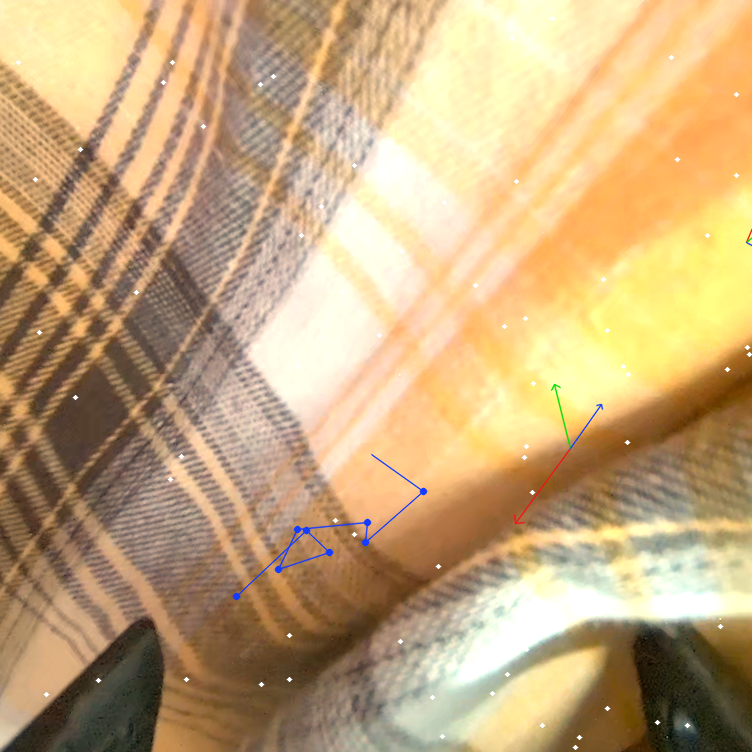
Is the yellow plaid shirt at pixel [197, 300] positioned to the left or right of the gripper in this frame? left
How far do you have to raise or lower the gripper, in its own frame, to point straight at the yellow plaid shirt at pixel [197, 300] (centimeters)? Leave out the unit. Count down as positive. -5.3
